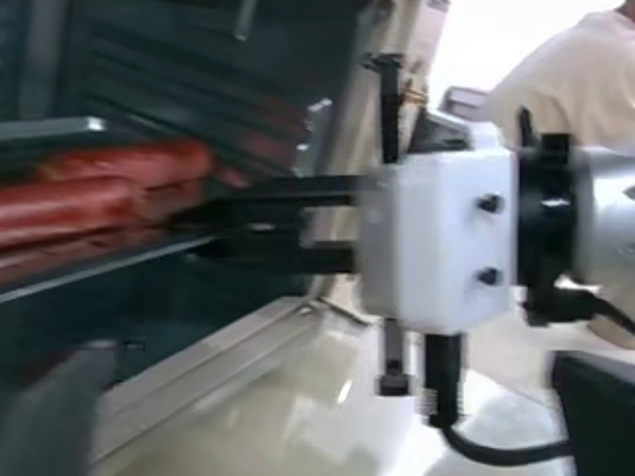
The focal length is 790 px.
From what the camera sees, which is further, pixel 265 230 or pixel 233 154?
pixel 233 154

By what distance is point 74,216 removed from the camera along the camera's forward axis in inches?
10.45

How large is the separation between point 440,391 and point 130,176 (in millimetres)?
139

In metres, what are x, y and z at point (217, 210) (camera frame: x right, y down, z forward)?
(-0.040, -0.011, 0.314)

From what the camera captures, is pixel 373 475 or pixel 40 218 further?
pixel 373 475

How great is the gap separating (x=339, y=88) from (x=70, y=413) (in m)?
0.33

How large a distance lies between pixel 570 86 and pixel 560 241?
0.85m

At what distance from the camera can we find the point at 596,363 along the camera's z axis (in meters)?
0.10

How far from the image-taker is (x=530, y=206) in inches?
10.53

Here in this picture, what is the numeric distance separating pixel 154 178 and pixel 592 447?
24.1 centimetres

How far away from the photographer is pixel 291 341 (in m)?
0.41

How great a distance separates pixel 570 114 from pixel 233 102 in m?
0.74

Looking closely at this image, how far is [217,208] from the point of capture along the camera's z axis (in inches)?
12.35

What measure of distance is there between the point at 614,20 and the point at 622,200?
90.6 centimetres

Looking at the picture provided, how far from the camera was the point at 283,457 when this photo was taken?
1.126ft

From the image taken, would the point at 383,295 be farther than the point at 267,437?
No

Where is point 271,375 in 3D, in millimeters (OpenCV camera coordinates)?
(-24, 72, 405)

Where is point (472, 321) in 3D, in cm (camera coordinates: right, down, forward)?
(4.8, 2.6, 24.4)

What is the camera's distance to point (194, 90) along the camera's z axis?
1.436 ft

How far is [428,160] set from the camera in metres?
0.23

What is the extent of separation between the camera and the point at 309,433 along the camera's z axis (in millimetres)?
366
